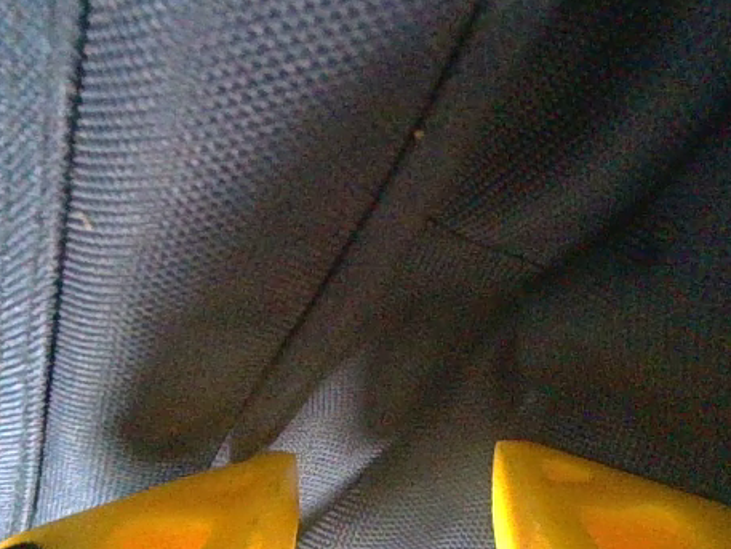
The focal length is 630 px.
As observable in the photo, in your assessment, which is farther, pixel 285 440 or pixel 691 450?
pixel 285 440

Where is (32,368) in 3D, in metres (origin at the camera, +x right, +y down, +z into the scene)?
(-0.049, 0.014, 0.095)

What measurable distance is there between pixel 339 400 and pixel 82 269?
0.042 meters

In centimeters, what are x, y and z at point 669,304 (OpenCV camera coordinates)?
(3.8, 0.4, 7.9)

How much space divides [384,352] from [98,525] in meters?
0.044

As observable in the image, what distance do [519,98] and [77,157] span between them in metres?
0.053

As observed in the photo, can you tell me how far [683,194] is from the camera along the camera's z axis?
7.7 cm

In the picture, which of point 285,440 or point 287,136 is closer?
point 287,136

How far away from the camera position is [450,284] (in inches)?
3.53

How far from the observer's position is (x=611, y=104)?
73 millimetres

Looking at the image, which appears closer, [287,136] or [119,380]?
[287,136]

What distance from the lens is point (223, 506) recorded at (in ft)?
0.241

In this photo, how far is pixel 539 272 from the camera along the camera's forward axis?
87 millimetres

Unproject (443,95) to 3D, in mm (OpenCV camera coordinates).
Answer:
(9, -20, 71)

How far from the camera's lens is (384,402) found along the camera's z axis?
0.321 ft

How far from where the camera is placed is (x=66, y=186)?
77 mm

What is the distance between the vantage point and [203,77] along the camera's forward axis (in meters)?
0.067

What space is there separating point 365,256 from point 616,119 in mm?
36

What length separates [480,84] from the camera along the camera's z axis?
71 mm
